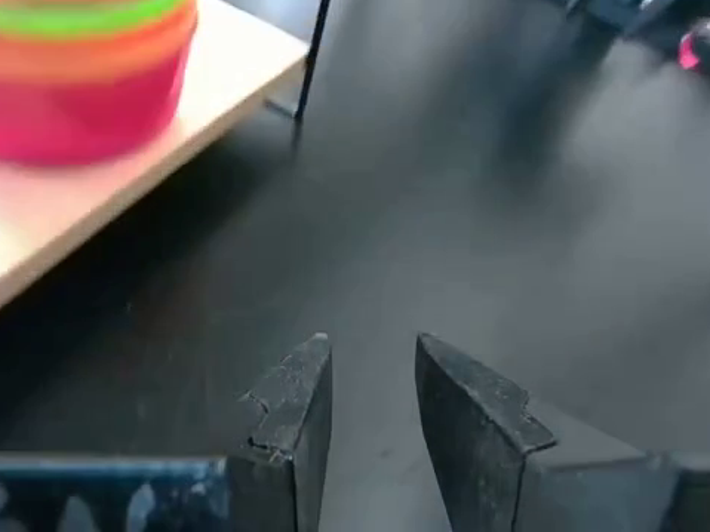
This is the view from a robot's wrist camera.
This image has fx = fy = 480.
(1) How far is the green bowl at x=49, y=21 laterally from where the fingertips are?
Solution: 9.5 cm to the left
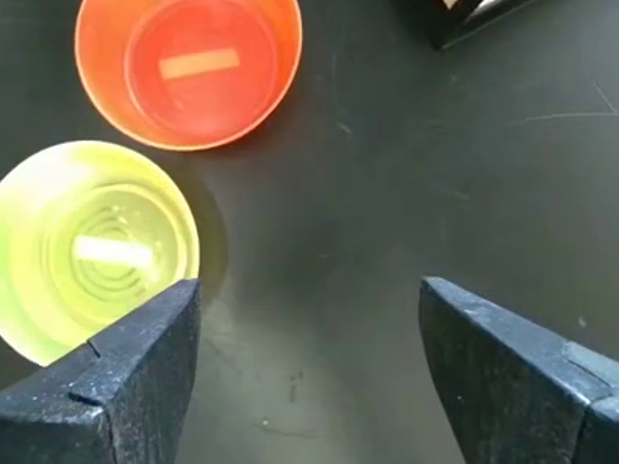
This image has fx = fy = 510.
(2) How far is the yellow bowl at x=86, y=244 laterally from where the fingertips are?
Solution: 12.0 cm to the left
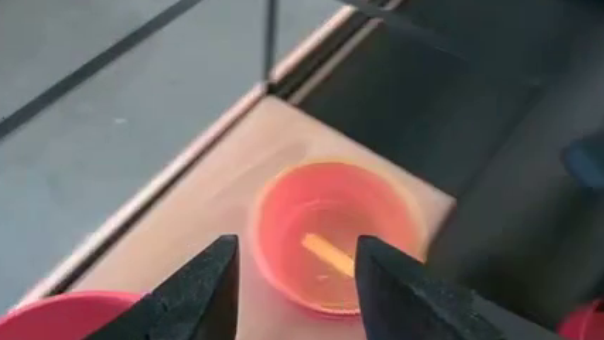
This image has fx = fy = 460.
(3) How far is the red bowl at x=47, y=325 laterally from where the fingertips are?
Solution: 11.3 cm to the left
